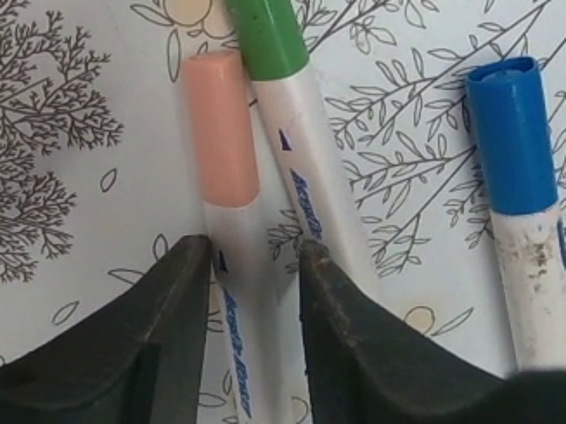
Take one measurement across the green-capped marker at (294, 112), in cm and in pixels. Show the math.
Physical size: about 1.3 cm
Opposite edges: (263, 122), (323, 103)
Size in the image = sqrt((323 - 263)^2 + (122 - 103)^2) = 63 px
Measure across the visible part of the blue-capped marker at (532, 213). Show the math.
Physical size: about 1.3 cm
Opposite edges: (493, 220), (558, 209)
Size in the image = sqrt((558 - 493)^2 + (220 - 209)^2) = 66 px
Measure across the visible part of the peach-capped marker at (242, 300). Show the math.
Physical size: about 1.3 cm
Opposite edges: (221, 304), (276, 295)
Size in the image = sqrt((276 - 221)^2 + (304 - 295)^2) = 56 px
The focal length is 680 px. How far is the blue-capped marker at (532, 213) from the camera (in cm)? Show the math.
Depth = focal length * physical size / size in the image = 680 * 1.3 / 66 = 13.4 cm
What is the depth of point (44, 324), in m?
0.152
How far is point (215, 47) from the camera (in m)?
0.139
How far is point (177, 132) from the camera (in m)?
0.143
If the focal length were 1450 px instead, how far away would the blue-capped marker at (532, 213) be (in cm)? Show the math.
Depth = focal length * physical size / size in the image = 1450 * 1.3 / 66 = 28.6 cm
